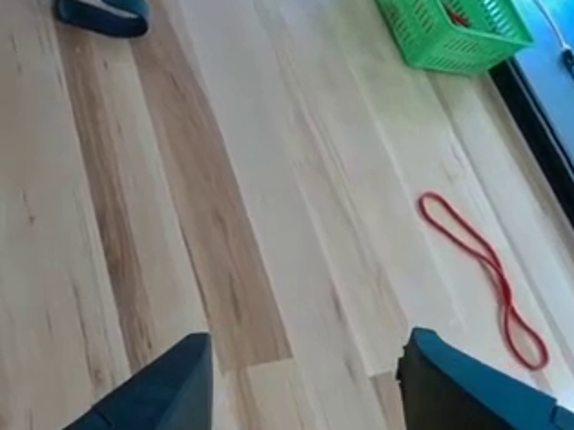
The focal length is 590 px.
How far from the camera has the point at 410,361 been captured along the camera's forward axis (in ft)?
0.324

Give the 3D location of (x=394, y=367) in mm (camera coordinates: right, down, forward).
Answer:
(61, 87, 337)

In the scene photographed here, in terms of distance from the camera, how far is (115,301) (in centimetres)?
27.2

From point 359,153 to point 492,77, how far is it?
0.229 meters

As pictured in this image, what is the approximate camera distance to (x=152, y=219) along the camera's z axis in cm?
30.5

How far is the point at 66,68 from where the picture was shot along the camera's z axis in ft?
1.076

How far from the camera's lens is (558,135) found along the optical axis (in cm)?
54.7

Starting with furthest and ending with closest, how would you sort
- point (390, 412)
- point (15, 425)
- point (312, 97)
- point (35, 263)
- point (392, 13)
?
1. point (392, 13)
2. point (312, 97)
3. point (390, 412)
4. point (35, 263)
5. point (15, 425)

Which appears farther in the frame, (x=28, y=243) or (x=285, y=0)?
(x=285, y=0)

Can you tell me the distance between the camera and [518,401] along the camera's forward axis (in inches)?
2.97

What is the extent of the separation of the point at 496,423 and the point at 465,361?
0.020 meters

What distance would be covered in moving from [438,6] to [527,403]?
17.71 inches

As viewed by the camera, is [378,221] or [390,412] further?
[378,221]

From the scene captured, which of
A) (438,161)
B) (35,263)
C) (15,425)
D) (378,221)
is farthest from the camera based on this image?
(438,161)

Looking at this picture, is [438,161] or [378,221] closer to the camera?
[378,221]

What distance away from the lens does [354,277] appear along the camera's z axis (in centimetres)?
35.6

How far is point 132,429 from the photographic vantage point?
0.214 ft

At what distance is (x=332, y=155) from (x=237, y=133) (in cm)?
7.1

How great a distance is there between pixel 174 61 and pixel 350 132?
0.133 metres

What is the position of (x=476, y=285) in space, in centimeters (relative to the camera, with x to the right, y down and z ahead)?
(13.0, 4.9, 41.1)

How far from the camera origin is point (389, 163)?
1.416 feet

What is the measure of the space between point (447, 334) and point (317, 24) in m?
0.258

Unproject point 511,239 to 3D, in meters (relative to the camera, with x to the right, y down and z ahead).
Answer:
(0.171, 0.019, 0.460)
